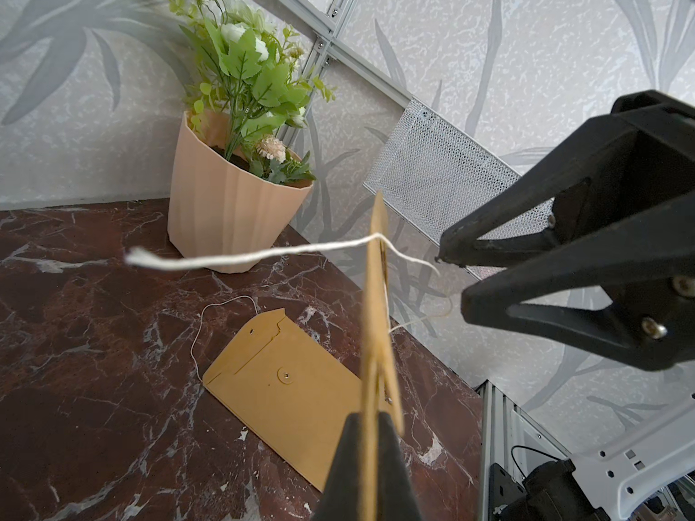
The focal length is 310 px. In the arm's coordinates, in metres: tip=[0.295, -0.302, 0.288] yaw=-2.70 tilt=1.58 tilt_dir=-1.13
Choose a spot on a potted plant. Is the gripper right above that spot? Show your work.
Potted plant: at (241, 184)
Where the gripper would land: (369, 428)
Error right in the picture ≈ -0.137 m
Error up in the picture ≈ 0.340 m
Picture right, in the arm's axes = (cos(yaw), sin(yaw)) = (cos(-2.70), sin(-2.70)) = (-0.904, -0.427)
Picture up, in the arm's axes = (-sin(yaw), cos(yaw)) = (0.427, -0.904)
Move = error right × picture right + error up × picture up = -0.137 × (-0.904, -0.427) + 0.340 × (0.427, -0.904) = (0.269, -0.249) m
Goal = tip + move = (0.295, -0.302) + (0.269, -0.249) = (0.564, -0.551) m
Length of the move = √(0.269² + (-0.249)²) = 0.367 m
Lined up (within 0.02 m)? 0.367 ≥ 0.02, so no
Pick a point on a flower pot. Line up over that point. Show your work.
Flower pot: at (232, 211)
Where the gripper would land: (369, 428)
Error right in the picture ≈ -0.137 m
Error up in the picture ≈ 0.347 m
Picture right, in the arm's axes = (cos(yaw), sin(yaw)) = (cos(-2.70), sin(-2.70)) = (-0.904, -0.427)
Picture up, in the arm's axes = (-sin(yaw), cos(yaw)) = (0.427, -0.904)
Move = error right × picture right + error up × picture up = -0.137 × (-0.904, -0.427) + 0.347 × (0.427, -0.904) = (0.272, -0.255) m
Goal = tip + move = (0.295, -0.302) + (0.272, -0.255) = (0.567, -0.557) m
Length of the move = √(0.272² + (-0.255)²) = 0.373 m
Lined up before moving (within 0.02 m)? 0.373 ≥ 0.02, so no
